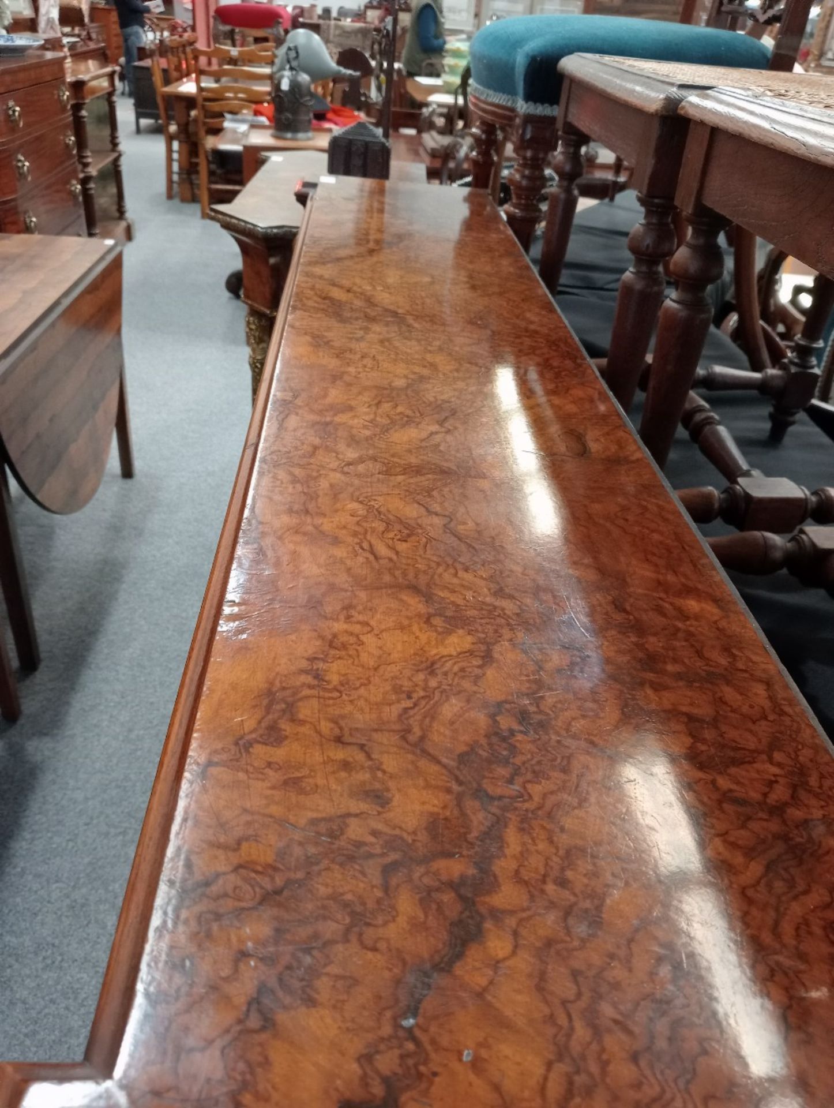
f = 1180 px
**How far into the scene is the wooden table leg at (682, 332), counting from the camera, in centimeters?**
Roughly 150.7cm from the viewpoint.

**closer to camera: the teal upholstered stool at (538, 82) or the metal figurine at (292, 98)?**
The teal upholstered stool.

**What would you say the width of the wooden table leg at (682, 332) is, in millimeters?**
Something like 62mm.

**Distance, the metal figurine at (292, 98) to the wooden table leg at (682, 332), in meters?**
It's about 2.073m.

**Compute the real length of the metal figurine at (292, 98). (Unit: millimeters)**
253mm or so.

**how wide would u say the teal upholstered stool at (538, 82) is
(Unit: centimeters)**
That'd be about 49.7cm.

